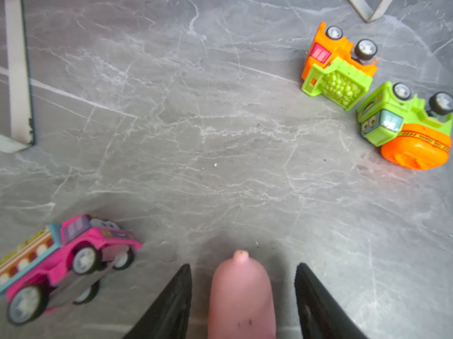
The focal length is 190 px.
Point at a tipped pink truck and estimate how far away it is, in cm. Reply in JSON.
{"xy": [64, 264], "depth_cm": 7.9}
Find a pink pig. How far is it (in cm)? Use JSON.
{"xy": [241, 299], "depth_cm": 8.2}
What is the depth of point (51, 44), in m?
0.15
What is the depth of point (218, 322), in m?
0.08
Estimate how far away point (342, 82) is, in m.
0.12
